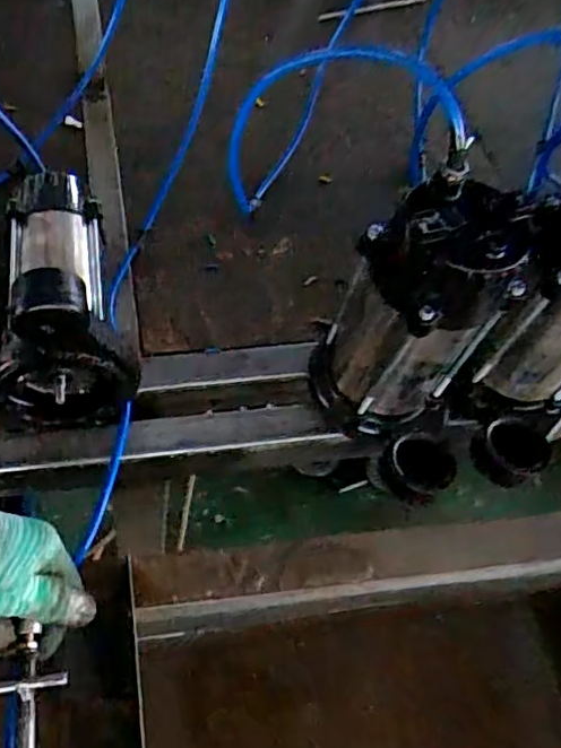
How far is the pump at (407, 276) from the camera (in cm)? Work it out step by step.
Edge pixels: (515, 191), (338, 426)
Real span ≈ 23.3 cm
Span in the image = √((515 - 338)² + (426 - 191)²) = 294 px
Focal length ≈ 670 px
Depth = focal length × real span / span in the image = 670 × 23.3 / 294 = 53.1 cm
